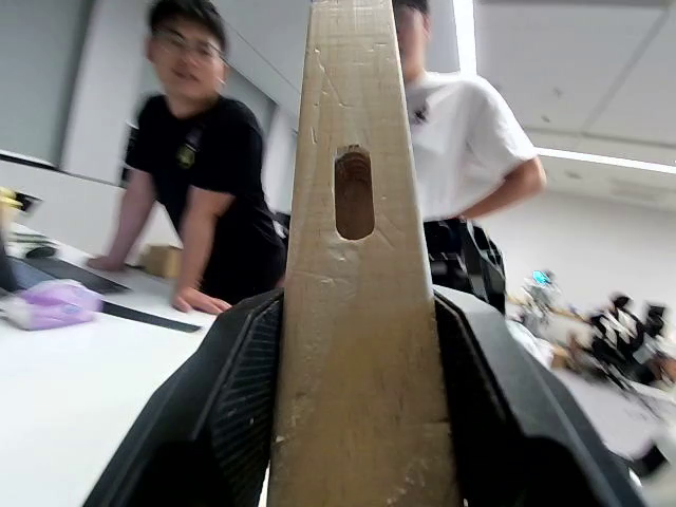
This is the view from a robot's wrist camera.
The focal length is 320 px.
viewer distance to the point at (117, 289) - 871 millimeters
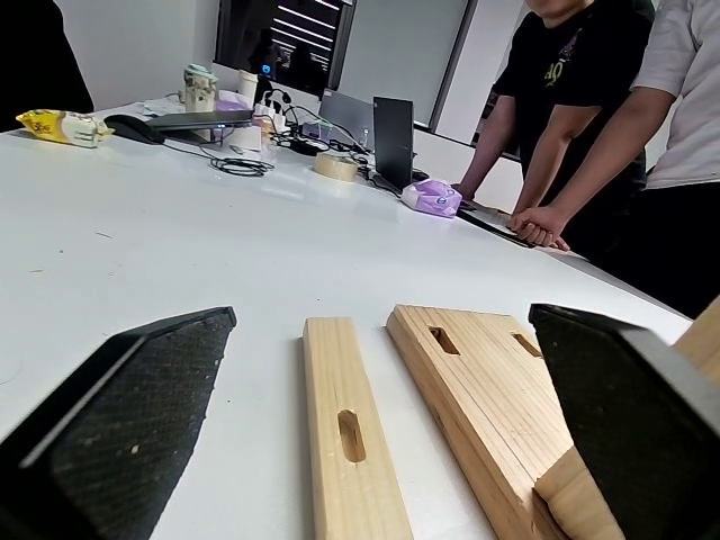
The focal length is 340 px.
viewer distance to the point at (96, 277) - 248 millimeters
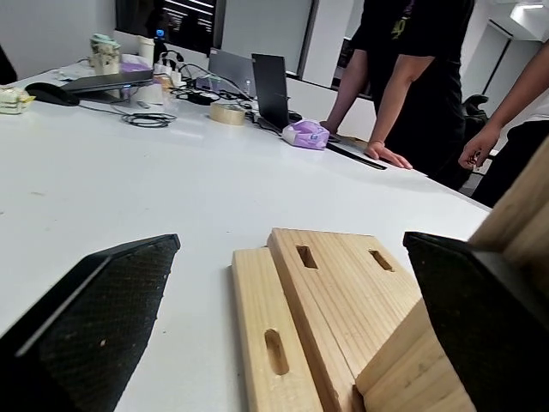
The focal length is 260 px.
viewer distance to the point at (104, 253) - 67 millimeters
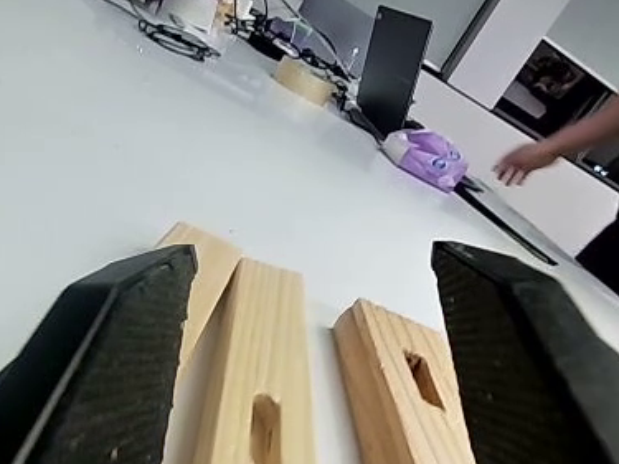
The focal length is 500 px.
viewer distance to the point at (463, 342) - 88 millimeters
